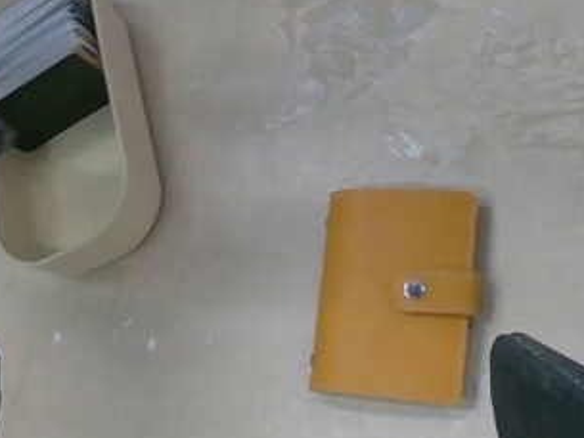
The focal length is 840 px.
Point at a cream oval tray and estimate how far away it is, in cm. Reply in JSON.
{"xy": [75, 190], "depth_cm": 53.8}
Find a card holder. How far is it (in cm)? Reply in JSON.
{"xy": [401, 282], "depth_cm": 40.1}
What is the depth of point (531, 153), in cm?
40.5
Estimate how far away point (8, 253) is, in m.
0.513
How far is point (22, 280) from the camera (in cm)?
54.2
